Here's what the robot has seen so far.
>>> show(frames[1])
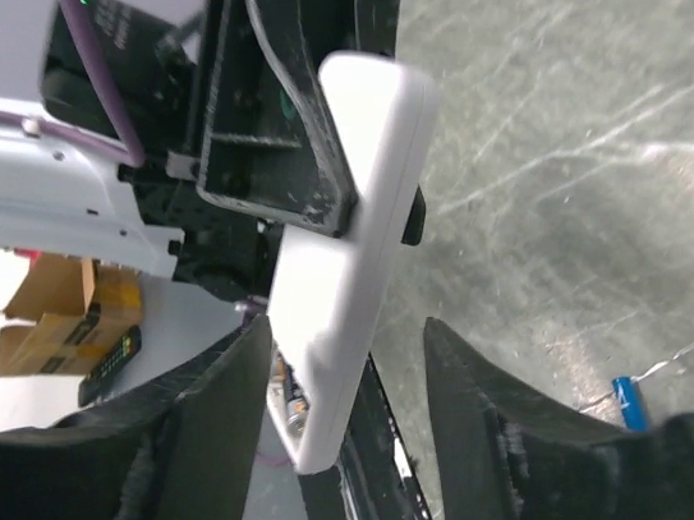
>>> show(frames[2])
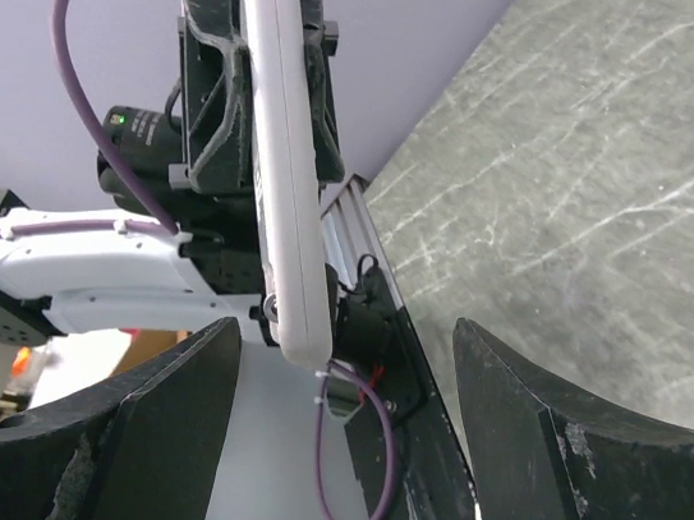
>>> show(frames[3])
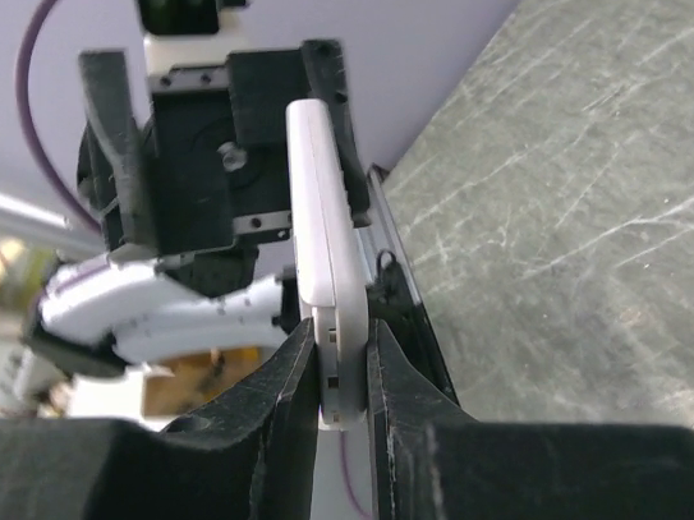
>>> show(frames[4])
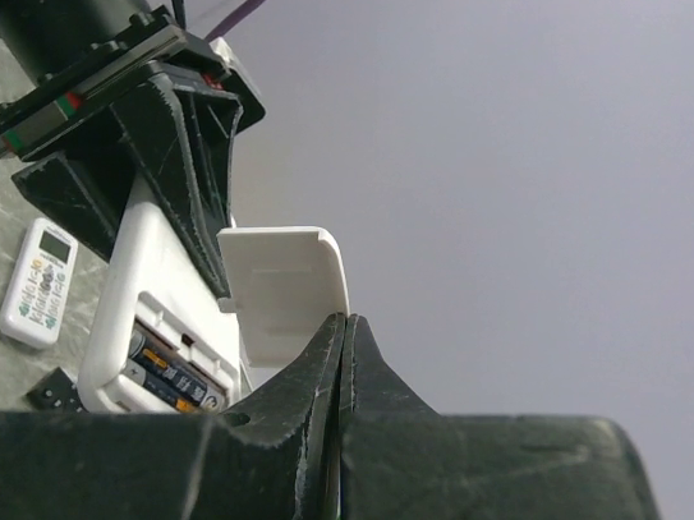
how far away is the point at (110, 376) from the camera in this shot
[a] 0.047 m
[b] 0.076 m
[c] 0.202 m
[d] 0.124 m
d
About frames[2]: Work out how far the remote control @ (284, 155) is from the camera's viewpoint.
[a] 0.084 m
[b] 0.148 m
b
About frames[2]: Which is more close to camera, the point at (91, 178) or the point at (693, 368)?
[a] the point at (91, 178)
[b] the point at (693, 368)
b
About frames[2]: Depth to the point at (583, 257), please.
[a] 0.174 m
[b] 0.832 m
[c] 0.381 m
c
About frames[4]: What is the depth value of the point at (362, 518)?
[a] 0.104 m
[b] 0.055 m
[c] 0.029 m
c
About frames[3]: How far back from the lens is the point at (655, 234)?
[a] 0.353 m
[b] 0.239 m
a
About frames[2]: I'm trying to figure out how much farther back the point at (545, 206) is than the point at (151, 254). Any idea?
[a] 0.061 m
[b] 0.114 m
a
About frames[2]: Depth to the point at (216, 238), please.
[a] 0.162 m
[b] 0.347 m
b
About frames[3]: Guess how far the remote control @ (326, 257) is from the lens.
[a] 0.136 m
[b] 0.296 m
a
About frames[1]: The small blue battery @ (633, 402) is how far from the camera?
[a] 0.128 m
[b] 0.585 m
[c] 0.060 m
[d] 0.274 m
d
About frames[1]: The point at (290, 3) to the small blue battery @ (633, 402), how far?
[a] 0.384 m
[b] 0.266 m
b
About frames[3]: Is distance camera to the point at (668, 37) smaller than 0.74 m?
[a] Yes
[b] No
a
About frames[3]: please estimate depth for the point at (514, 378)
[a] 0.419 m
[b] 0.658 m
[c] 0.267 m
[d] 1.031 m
a
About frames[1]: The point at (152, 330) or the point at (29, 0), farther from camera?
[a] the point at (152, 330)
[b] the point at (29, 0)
a
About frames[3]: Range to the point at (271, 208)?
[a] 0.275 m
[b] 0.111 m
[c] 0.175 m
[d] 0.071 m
a
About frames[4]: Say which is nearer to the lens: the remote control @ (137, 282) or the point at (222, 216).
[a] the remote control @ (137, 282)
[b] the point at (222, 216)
a
